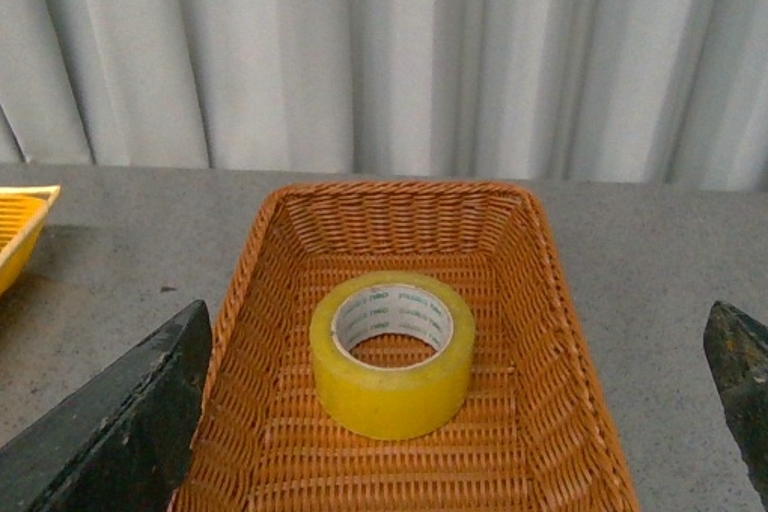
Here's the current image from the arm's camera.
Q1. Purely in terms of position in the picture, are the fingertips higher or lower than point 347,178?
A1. Lower

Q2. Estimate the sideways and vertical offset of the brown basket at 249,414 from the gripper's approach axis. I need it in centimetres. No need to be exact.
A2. Left 10 cm, down 26 cm

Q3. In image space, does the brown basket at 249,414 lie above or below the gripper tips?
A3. Below

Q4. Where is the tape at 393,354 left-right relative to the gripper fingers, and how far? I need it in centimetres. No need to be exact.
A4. Left 1 cm

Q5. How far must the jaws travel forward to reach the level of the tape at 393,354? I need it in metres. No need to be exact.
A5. About 0.25 m

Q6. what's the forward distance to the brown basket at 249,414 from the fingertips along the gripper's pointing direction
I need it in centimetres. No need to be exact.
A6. About 19 cm

